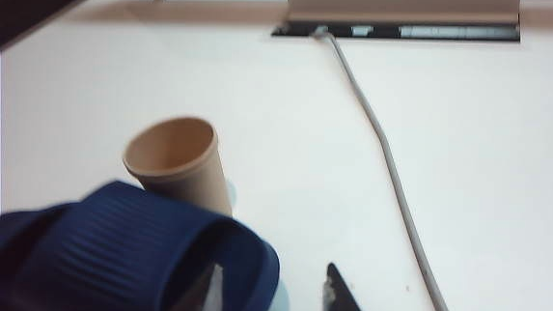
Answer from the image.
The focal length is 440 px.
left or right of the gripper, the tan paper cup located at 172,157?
left
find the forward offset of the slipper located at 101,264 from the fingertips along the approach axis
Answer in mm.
approx. 111mm
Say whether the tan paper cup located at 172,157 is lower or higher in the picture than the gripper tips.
higher
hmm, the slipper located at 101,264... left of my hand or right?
left
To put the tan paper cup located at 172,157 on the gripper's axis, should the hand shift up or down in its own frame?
down
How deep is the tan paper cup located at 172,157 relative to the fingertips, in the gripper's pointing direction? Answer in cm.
approx. 25cm
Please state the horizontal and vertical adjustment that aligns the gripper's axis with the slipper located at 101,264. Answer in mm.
122mm left and 140mm down
